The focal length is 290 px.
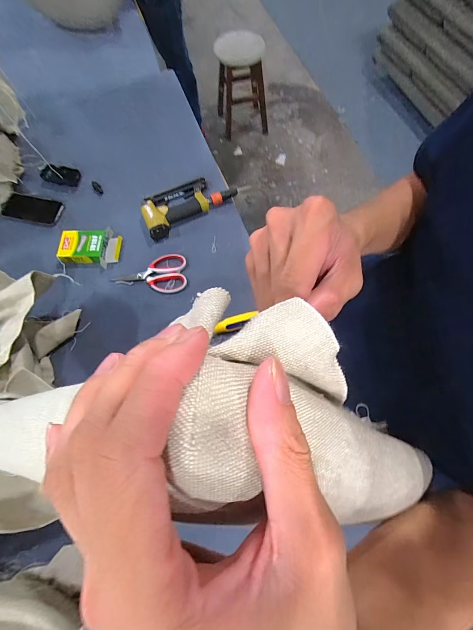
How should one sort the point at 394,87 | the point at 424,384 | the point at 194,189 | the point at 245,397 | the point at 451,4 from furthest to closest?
the point at 394,87, the point at 451,4, the point at 194,189, the point at 424,384, the point at 245,397

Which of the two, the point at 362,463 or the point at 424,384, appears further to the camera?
the point at 424,384

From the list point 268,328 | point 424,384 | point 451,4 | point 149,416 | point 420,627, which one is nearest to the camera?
point 149,416

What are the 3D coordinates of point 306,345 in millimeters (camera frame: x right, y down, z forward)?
(31, 14, 131)

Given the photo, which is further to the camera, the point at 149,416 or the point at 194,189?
the point at 194,189

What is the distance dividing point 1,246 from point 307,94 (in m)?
2.043

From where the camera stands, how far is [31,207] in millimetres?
846

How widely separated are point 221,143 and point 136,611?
7.098 ft

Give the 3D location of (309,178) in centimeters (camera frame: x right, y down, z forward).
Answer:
(43.3, -81.5, 174.9)

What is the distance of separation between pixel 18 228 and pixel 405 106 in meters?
2.376

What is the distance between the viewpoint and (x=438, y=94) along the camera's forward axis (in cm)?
160.1

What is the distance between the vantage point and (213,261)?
0.754m

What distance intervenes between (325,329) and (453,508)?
22.6cm

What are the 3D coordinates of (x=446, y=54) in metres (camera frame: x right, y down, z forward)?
(1.040, -1.292, 1.453)

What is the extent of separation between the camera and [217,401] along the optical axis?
0.333ft

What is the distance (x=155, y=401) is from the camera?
0.084 meters

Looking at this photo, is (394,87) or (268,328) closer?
(268,328)

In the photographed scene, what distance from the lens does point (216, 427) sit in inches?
3.81

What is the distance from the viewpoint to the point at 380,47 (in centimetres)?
166.8

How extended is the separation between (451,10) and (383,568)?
204.7cm

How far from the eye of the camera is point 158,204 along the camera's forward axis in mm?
792

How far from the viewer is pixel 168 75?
40.22 inches

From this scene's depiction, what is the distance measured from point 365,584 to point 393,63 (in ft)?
8.062
